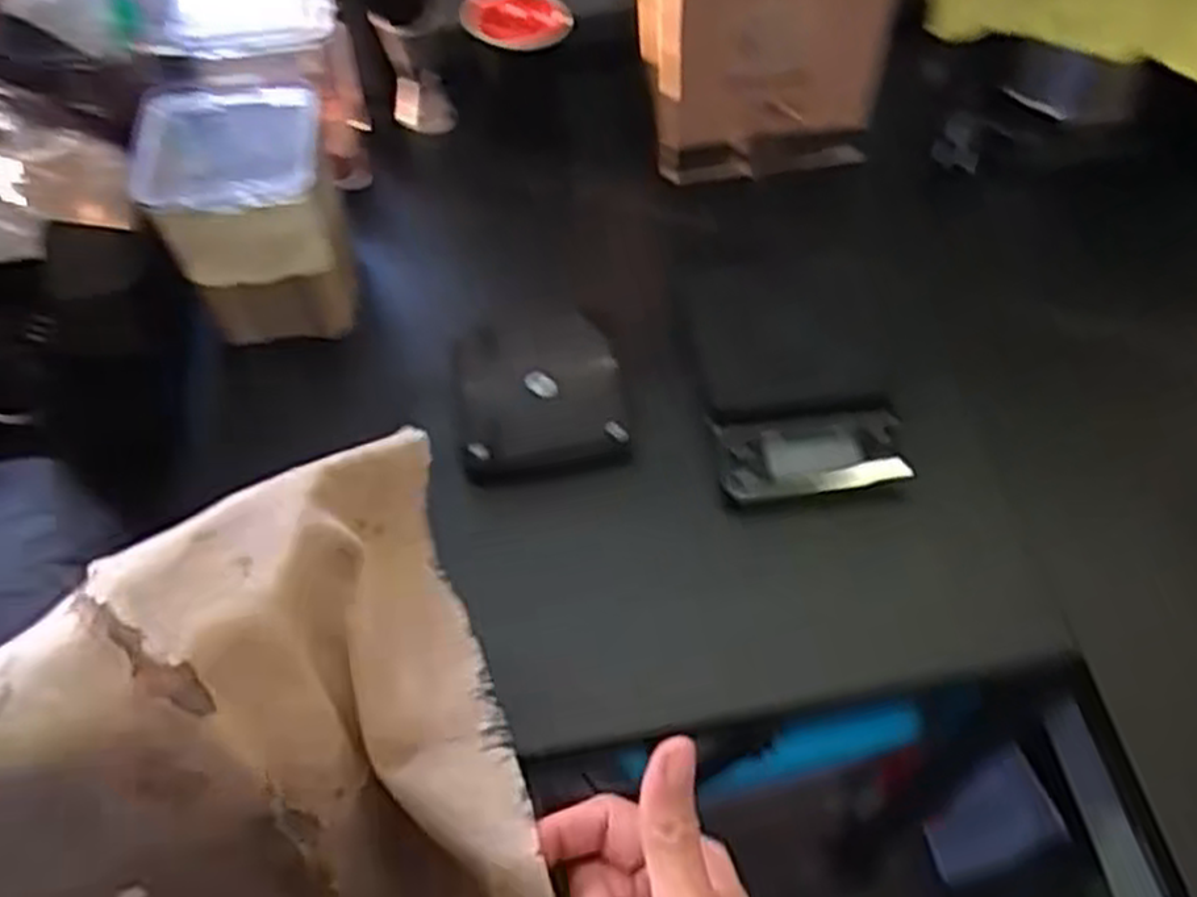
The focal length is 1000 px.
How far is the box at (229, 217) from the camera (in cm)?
70.5
